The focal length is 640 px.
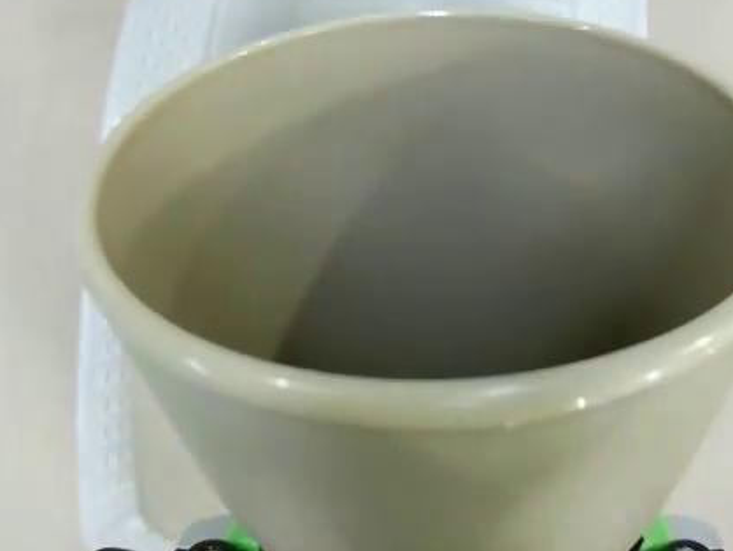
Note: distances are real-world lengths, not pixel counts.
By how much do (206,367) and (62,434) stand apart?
302mm

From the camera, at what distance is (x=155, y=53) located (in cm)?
25.7

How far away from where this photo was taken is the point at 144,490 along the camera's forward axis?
11.97 inches

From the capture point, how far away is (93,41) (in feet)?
1.072

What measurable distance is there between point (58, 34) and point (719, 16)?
389mm

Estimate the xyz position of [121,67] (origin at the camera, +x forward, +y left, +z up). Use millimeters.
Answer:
(237, 101, 83)

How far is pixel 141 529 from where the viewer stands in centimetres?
30.2

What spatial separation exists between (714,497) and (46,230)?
38.6 cm

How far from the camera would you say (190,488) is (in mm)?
303

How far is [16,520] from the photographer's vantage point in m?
0.305

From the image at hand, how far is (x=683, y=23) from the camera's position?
0.313 metres

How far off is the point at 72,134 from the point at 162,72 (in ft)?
0.293

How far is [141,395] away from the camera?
30.8cm

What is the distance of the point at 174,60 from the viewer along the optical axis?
0.281 m

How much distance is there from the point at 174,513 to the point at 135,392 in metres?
0.064

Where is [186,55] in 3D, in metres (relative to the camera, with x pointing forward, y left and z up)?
(0.298, 0.092, 0.108)

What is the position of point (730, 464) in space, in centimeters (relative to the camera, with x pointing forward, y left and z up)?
(29.0, -19.1, -10.2)

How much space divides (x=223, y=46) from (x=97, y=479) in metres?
0.223
